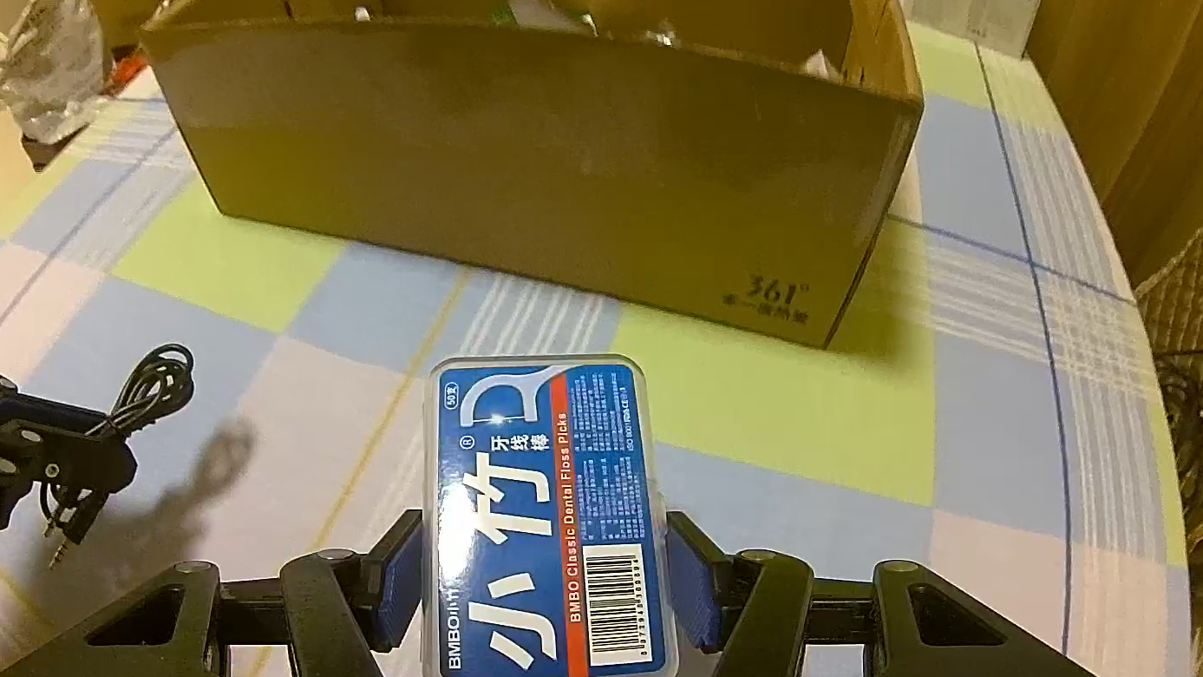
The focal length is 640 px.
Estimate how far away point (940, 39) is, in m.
0.43
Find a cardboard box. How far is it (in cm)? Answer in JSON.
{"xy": [709, 179], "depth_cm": 21.1}
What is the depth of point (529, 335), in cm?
26.9
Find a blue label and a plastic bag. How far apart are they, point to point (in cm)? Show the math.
Blue label: pixel (545, 515), depth ≈ 12.6 cm
Plastic bag: pixel (49, 62), depth ≈ 79.9 cm
Difference in the image plane ≈ 106.2 cm
Depth difference = 79.9 - 12.6 = 67.3 cm
Straight-line distance = sqrt(difference in the image plane^2 + depth difference^2) = sqrt(106.2^2 + 67.3^2) = 125.7 cm
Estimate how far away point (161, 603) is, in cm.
7.3
